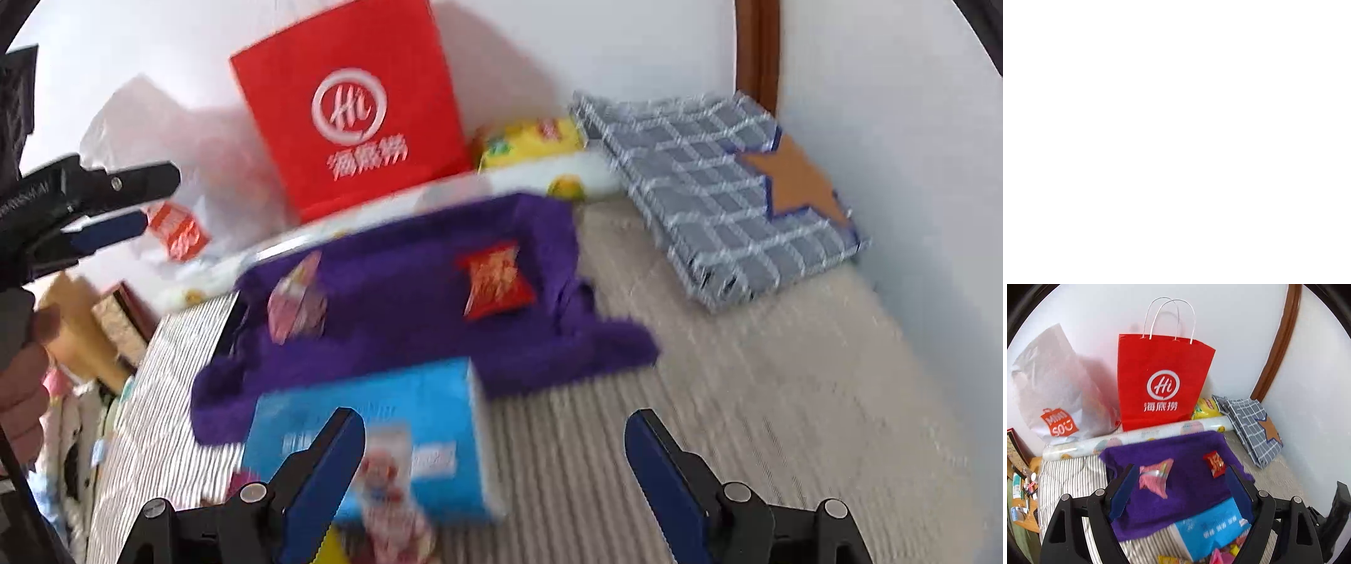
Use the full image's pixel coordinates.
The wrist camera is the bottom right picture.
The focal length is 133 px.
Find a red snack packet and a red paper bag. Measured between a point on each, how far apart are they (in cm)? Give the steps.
Red snack packet: at (1214, 461), depth ≈ 34.9 cm
Red paper bag: at (1161, 381), depth ≈ 30.6 cm
Offset across the image ≈ 24.9 cm
Depth offset = 34.9 − 30.6 = 4.3 cm
Straight-line distance = √(offset across the image² + depth offset²) = √(24.9² + 4.3²) = 25.3 cm
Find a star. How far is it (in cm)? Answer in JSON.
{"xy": [1271, 428], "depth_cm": 52.1}
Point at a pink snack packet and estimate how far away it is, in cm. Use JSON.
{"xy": [1155, 475], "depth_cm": 24.1}
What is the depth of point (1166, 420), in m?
0.405
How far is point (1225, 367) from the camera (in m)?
0.481
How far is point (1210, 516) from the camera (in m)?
0.209
